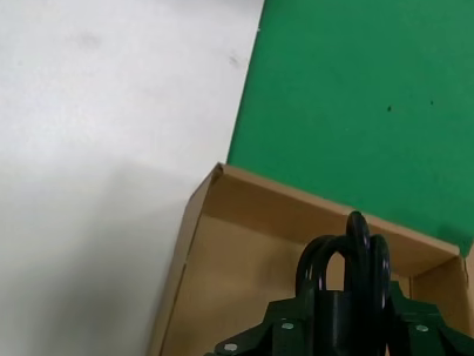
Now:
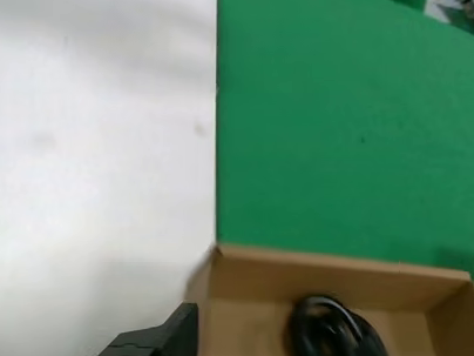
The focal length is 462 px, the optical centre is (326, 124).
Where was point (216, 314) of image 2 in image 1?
[211, 227]
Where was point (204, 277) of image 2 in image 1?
[203, 191]
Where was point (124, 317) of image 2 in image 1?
[129, 209]
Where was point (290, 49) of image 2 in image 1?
[338, 6]
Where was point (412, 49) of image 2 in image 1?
[462, 32]
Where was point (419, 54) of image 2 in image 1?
[468, 38]
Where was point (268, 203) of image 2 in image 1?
[282, 143]
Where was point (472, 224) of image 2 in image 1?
out of view
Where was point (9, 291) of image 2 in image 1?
[36, 162]
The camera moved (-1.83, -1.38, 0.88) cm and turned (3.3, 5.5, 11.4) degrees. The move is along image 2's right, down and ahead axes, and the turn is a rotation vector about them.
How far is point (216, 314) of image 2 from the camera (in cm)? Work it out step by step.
Same point in image 1: (211, 227)
Lens distortion: small
Without the rotation = (211, 227) rotated by (-3.3, -5.5, -11.4) degrees = (187, 285)
Shift in x = 187 - 216 = -29 px
Pixels from centre = 187 - 326 = -139 px
Depth = (focal length * move right - pixels from centre * move ahead) / shift = (462 * (-1.83) - (-139) * 0.88) / (-29) = (-845.46 - (-122.32)) / (-29) = -723.14 / (-29) = 24.9 cm
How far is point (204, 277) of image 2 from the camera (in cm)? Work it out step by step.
Same point in image 1: (203, 191)
Lens distortion: small
Without the rotation = (203, 191) rotated by (-3.3, -5.5, -11.4) degrees = (172, 249)
Shift in x = 172 - 204 = -32 px
Pixels from centre = 172 - 326 = -154 px
Depth = (focal length * move right - pixels from centre * move ahead) / shift = (462 * (-1.83) - (-154) * 0.88) / (-32) = (-845.46 - (-135.52)) / (-32) = -709.94 / (-32) = 22.2 cm
